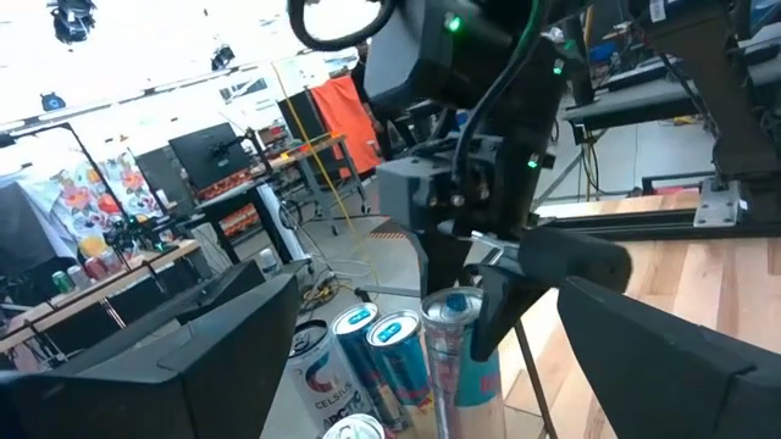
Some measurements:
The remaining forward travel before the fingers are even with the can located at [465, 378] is 12.7 centimeters.
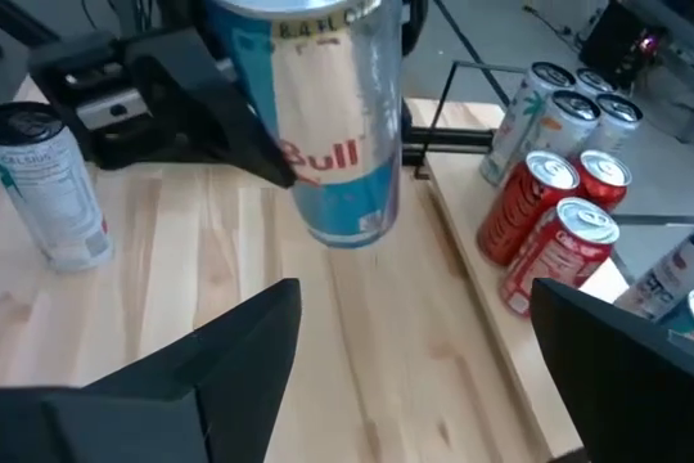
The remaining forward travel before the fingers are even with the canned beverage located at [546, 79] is 40.1 centimeters.
